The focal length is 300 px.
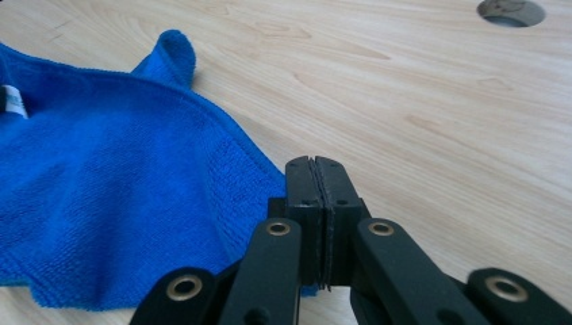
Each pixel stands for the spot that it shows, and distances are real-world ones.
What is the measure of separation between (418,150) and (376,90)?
5.9 centimetres

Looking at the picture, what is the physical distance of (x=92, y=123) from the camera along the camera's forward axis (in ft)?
0.655

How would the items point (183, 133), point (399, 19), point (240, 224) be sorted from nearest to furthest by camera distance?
point (240, 224) → point (183, 133) → point (399, 19)

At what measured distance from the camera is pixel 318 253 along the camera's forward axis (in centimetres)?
8.0

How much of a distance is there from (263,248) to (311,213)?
0.020 m

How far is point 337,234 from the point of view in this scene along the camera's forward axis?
0.078 meters

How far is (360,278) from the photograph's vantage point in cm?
7.1

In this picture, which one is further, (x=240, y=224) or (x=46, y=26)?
(x=46, y=26)

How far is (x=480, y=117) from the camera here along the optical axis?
0.609 feet

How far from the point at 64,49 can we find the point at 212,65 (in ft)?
0.563

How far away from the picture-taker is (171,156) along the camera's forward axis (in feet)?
0.577

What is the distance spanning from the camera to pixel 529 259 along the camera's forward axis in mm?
135

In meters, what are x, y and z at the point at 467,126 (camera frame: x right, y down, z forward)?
(0.113, -0.022, 0.183)

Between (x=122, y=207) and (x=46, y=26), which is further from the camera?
(x=46, y=26)

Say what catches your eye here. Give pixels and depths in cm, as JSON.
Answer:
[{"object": "cloth", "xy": [115, 183], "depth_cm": 16.5}]

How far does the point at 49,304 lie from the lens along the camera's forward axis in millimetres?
111

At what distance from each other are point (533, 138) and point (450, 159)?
0.169 ft

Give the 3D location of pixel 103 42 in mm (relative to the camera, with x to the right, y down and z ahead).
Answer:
(-183, -120, 293)
